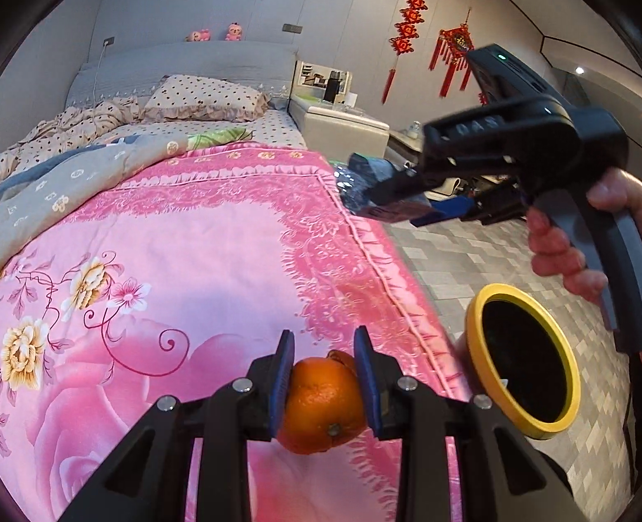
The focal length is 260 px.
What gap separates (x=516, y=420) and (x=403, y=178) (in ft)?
0.934

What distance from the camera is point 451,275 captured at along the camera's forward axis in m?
1.345

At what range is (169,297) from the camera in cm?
26.3

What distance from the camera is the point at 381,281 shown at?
341 mm

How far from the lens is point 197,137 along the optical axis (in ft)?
2.218

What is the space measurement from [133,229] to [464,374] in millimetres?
533

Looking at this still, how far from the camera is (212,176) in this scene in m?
0.518

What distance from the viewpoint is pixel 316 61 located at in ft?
5.613

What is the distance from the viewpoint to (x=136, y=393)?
0.535 ft

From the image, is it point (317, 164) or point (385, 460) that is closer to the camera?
point (385, 460)

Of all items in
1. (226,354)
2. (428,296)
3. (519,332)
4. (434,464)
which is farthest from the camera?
(428,296)

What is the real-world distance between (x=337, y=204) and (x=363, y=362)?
418 mm

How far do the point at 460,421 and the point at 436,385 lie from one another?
19.9 centimetres

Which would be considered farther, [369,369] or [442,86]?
[442,86]

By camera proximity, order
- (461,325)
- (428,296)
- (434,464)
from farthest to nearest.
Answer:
1. (428,296)
2. (461,325)
3. (434,464)

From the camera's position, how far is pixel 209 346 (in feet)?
0.742

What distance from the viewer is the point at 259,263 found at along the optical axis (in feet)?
1.081

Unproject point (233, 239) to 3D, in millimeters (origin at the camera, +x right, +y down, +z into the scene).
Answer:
(-128, -32, 358)

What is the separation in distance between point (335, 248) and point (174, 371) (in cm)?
26.9

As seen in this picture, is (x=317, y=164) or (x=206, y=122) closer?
(x=317, y=164)

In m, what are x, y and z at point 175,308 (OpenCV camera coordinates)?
(-0.167, 0.053, 0.253)

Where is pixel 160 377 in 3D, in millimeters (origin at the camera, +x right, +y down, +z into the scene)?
(-152, 107, 185)

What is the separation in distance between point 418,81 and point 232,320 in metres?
2.726
